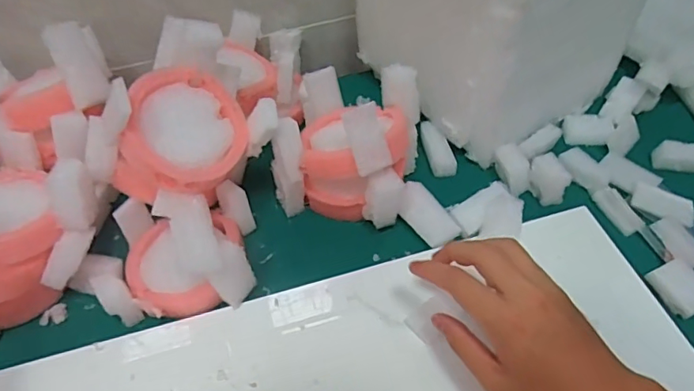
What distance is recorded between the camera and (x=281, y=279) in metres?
0.474

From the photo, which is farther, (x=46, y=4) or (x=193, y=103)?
(x=46, y=4)

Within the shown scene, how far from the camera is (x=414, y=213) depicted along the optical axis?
490 millimetres

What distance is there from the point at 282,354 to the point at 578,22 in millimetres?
389

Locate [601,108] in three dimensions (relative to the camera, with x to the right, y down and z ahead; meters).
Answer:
(0.286, -0.098, 0.588)

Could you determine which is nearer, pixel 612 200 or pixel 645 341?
pixel 645 341

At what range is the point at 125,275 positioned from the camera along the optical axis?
1.484 ft

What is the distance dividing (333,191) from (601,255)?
250 mm

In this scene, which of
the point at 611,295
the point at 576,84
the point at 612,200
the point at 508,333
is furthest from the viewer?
the point at 576,84

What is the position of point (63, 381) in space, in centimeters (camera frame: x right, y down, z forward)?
(-22.2, 14.6, 41.1)

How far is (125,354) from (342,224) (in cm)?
21.7

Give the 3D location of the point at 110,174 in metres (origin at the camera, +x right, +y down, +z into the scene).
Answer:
(-0.207, -0.018, 0.457)

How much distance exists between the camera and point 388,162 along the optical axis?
0.437m

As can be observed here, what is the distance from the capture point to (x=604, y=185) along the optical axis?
0.514 meters

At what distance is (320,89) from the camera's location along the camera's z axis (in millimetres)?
504

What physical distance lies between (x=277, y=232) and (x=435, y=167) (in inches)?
6.82

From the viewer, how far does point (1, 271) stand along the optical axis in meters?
0.404

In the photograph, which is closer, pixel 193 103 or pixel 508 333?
pixel 508 333

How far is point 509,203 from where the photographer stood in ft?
1.564

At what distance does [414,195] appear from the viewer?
497 millimetres

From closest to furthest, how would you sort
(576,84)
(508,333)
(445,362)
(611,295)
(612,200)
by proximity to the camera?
(508,333) → (445,362) → (611,295) → (612,200) → (576,84)

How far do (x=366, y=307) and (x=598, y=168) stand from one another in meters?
0.278

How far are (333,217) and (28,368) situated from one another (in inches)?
11.05
